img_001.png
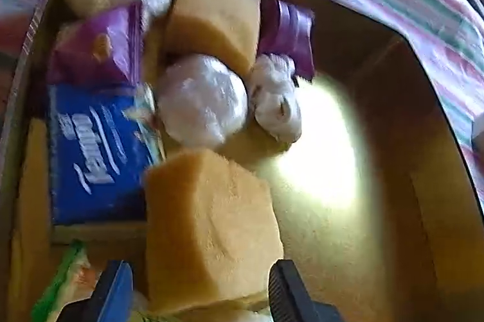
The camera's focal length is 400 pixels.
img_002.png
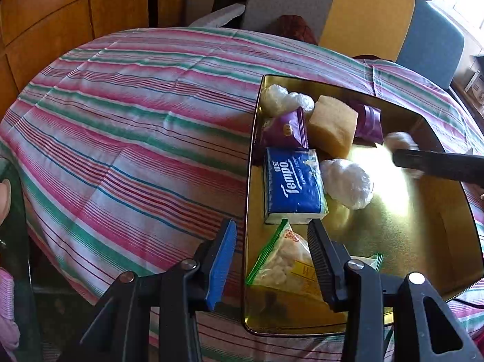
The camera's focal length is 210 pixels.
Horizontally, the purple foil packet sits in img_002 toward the right.
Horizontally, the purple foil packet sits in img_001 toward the left.
